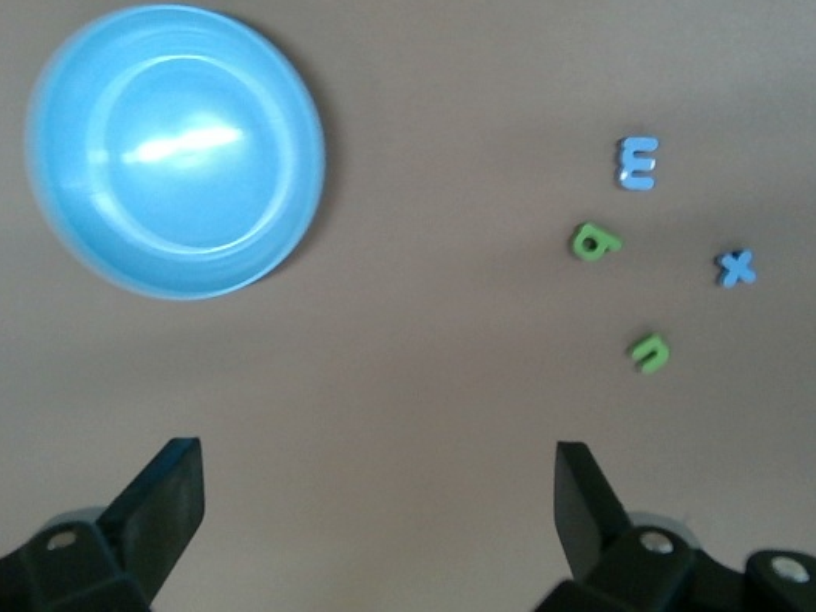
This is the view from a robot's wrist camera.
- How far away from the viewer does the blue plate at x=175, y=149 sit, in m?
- About 0.425 meters.
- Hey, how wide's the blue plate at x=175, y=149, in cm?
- Roughly 20.5 centimeters.
